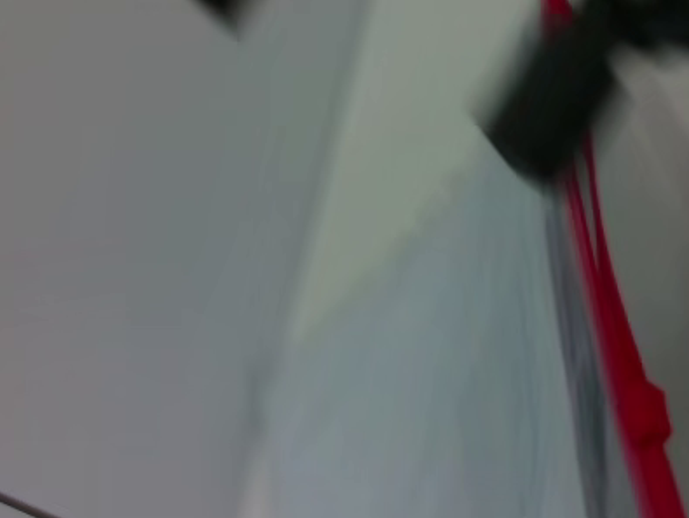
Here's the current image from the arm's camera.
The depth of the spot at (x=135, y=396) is 483mm.
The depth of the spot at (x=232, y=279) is 526mm.
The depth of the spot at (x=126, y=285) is 493mm.
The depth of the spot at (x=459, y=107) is 475mm.
